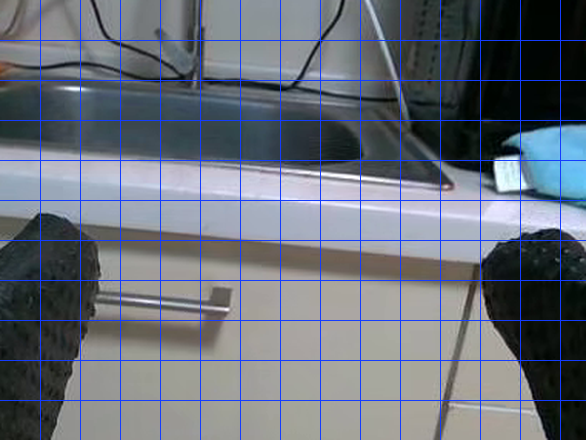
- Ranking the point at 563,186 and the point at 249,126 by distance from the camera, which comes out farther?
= point at 249,126
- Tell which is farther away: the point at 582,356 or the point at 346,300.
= point at 346,300
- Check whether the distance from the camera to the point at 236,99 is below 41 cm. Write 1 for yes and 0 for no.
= 0
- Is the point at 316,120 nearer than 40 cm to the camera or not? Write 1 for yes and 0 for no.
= 0
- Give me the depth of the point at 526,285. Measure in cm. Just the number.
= 9.4
